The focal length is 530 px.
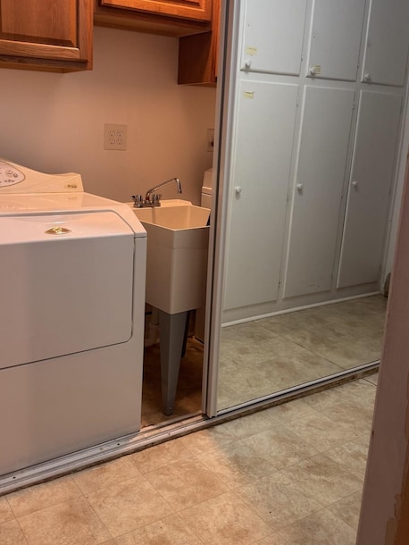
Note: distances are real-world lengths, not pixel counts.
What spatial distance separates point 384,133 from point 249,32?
95 centimetres

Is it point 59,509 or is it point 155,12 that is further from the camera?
point 155,12

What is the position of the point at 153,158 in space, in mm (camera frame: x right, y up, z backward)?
(-272, 602, -2782)

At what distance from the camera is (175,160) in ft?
9.40

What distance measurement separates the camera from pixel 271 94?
2134mm

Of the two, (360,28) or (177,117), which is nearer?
(360,28)

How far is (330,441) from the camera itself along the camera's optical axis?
86.6 inches

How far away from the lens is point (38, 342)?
1771 mm

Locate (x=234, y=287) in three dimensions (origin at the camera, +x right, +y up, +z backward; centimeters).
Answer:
(13, -6, -228)

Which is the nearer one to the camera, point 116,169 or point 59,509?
point 59,509

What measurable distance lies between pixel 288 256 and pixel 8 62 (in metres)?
1.43

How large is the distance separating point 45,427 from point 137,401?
36cm

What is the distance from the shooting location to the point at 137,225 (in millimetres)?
1923

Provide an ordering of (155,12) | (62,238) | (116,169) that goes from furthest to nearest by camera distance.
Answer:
(116,169)
(155,12)
(62,238)

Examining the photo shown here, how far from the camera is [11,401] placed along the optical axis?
5.84 feet

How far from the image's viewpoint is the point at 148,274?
2.32 metres

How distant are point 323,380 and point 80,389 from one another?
1.26 meters

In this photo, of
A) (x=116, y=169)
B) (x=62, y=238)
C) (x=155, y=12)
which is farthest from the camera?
(x=116, y=169)

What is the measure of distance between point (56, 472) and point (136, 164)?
59.9 inches

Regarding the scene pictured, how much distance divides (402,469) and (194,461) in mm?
1537

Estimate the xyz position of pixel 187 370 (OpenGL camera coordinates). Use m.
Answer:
(-0.09, -0.49, -2.72)

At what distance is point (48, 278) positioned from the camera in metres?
1.73

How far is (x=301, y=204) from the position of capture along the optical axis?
7.93ft
